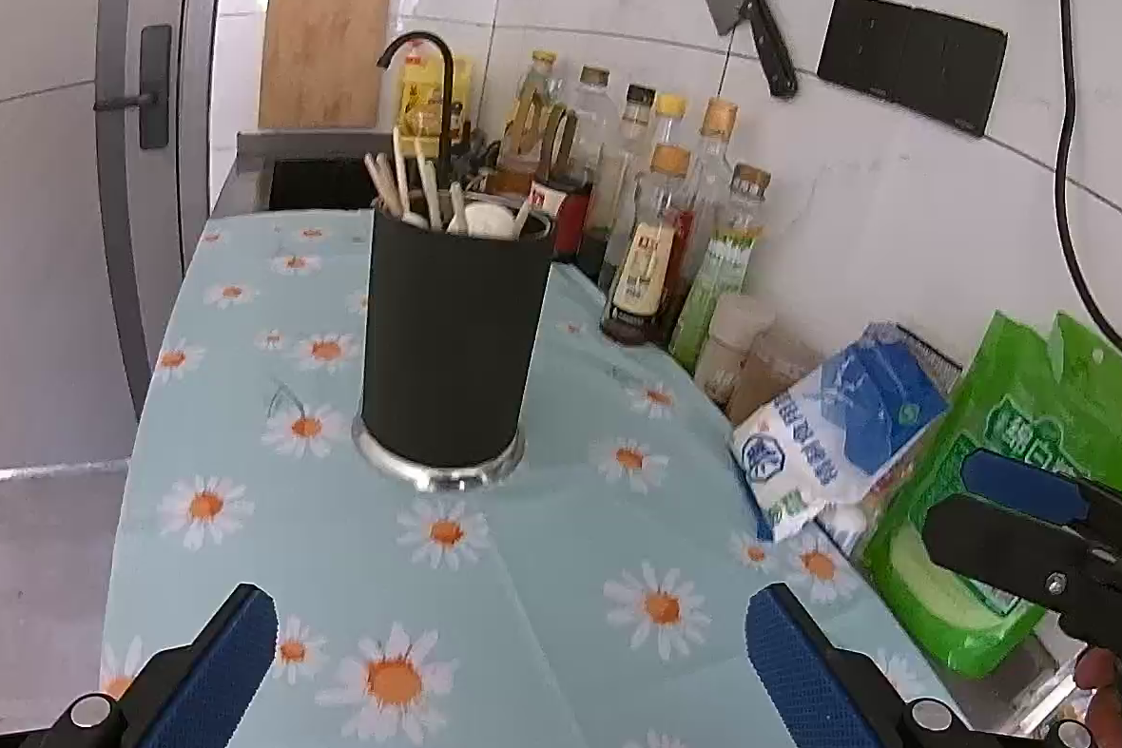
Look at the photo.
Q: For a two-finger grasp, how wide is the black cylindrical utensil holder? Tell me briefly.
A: 9.9 cm, roughly.
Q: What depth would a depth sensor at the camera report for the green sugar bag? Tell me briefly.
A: Roughly 26.7 cm.
